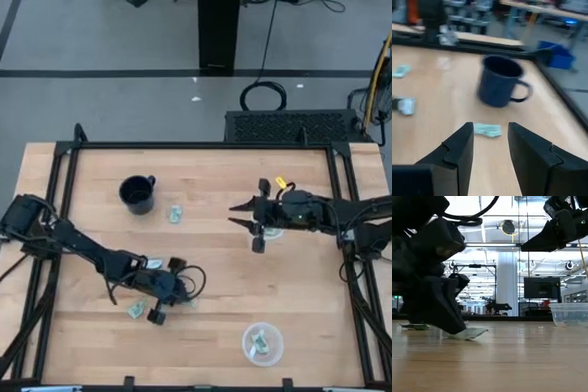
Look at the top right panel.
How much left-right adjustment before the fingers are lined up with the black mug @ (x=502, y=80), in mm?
Right: 49 mm.

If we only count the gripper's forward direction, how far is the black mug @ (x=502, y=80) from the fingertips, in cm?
25.5 cm.

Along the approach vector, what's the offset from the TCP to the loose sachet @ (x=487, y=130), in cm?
20.9 cm.

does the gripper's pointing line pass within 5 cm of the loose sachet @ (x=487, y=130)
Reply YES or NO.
NO.

